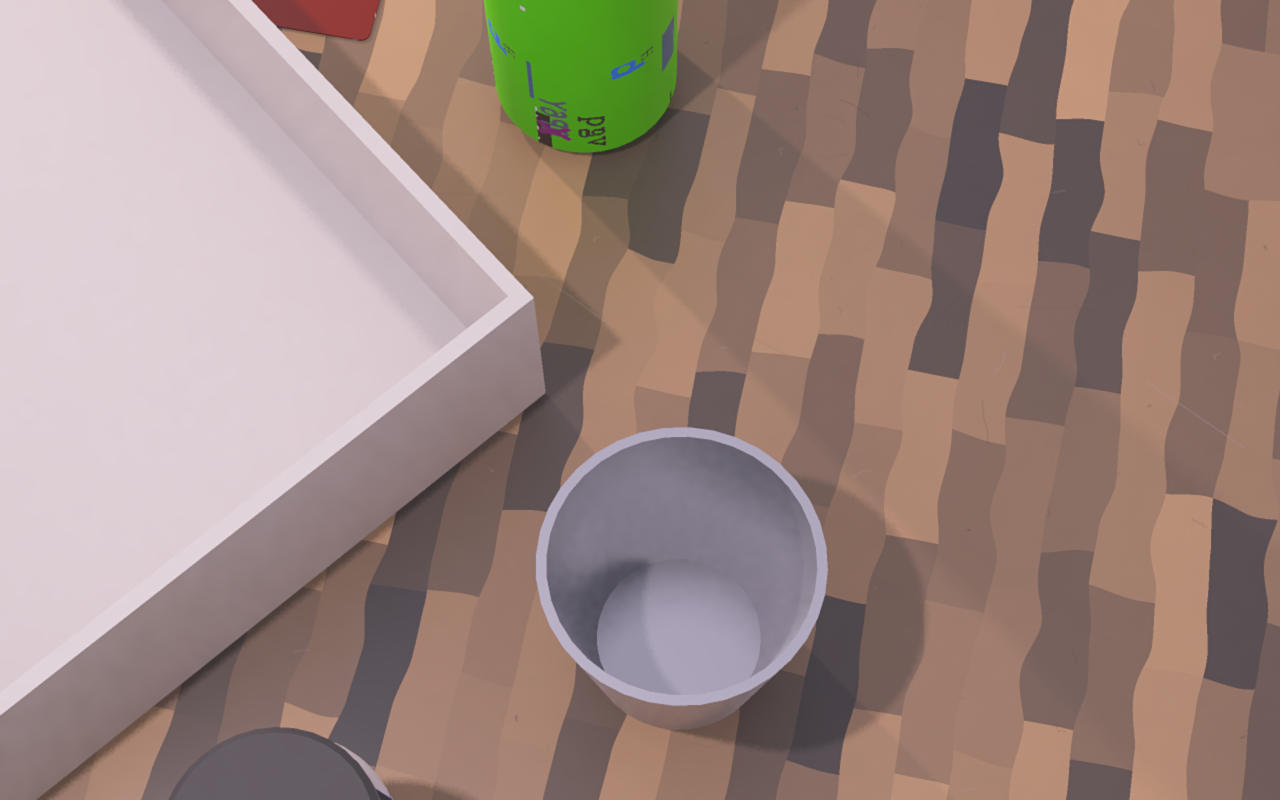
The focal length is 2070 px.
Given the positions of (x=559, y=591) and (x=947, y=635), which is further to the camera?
(x=947, y=635)

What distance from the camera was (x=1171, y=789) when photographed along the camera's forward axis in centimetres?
64.9

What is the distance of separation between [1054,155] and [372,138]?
0.807 feet

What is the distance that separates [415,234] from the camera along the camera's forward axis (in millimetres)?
679

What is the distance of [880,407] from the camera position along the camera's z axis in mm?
699

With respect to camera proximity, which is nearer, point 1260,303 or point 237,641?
point 237,641

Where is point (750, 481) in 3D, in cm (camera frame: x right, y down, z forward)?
(3.3, 2.4, 61.8)

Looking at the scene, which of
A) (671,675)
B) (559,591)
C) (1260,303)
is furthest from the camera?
(1260,303)

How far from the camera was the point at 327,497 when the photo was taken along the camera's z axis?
0.635 m

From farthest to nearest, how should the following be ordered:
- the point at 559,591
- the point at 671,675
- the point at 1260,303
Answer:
the point at 1260,303, the point at 671,675, the point at 559,591

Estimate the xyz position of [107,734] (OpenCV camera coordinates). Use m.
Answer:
(-0.168, 0.105, 0.652)

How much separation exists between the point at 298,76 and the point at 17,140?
0.134 m

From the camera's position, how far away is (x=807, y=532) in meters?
0.601

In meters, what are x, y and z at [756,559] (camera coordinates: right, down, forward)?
(0.037, 0.050, 0.649)

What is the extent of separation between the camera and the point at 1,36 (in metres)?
0.754

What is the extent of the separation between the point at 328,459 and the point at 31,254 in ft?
0.571

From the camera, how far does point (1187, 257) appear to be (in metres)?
0.720

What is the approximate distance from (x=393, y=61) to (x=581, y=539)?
220 millimetres

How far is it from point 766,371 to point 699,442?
10.0 centimetres

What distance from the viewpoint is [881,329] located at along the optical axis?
0.710 meters

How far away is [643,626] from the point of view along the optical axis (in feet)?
2.185

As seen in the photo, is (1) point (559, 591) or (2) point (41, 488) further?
(2) point (41, 488)

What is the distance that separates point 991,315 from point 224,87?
28.5 centimetres
